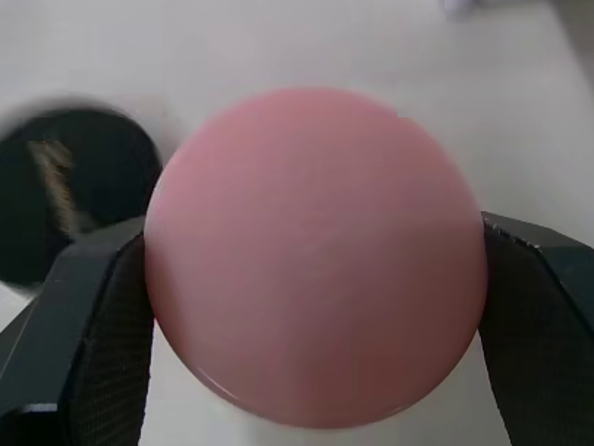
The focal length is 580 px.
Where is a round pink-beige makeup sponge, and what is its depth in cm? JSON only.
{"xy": [317, 242], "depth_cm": 8.1}
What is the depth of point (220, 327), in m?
0.079
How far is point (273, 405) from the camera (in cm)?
7.7
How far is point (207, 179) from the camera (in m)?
0.085
